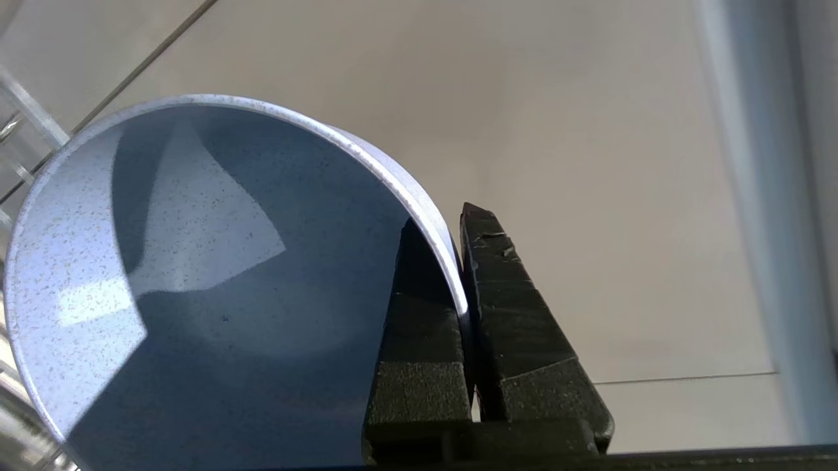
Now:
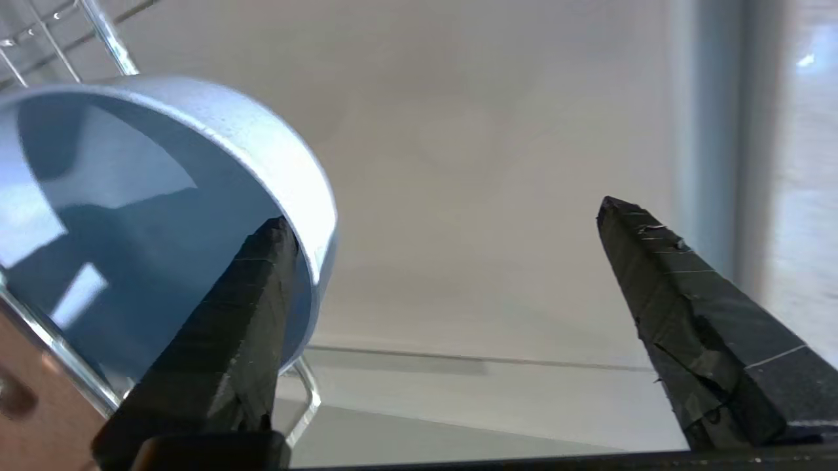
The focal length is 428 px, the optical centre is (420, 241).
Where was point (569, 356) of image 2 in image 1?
[639, 372]
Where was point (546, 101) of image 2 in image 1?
[565, 100]
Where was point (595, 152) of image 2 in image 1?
[633, 146]
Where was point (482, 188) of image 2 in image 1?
[508, 209]
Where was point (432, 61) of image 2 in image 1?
[427, 81]
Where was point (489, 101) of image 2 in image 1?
[499, 112]
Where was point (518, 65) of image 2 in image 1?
[525, 67]
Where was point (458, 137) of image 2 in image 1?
[471, 157]
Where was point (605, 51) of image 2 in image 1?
[627, 30]
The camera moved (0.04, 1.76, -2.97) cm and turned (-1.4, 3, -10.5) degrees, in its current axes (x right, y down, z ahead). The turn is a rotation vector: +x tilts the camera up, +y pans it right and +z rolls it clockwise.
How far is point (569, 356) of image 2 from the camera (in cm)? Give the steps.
Match in image 1: (639, 372)
Lens distortion: small
Corrected for the turn = (639, 372) rotated by (1.4, -3, 10.5) degrees = (584, 392)
Disparity in y = 392 - 356 = 36 px
Pixels from centre = 392 - 241 = 151 px
Depth = (focal length * move down - pixels from centre * move ahead) / disparity = (428 * 1.76 - 151 * (-2.97)) / 36 = (753.28 - (-448.47)) / 36 = 1201.75 / 36 = 33.4 cm
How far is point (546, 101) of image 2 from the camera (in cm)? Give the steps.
Match in image 1: (565, 100)
Lens distortion: small
Corrected for the turn = (565, 100) rotated by (1.4, -3, 10.5) degrees = (565, 118)
Disparity in x = 565 - 546 = 19 px
Pixels from centre = 565 - 420 = 145 px
Depth = (focal length * move right - pixels from centre * move ahead) / disparity = (428 * 0.04 - 145 * (-2.97)) / 19 = (17.12 - (-430.65)) / 19 = 447.77 / 19 = 23.6 cm
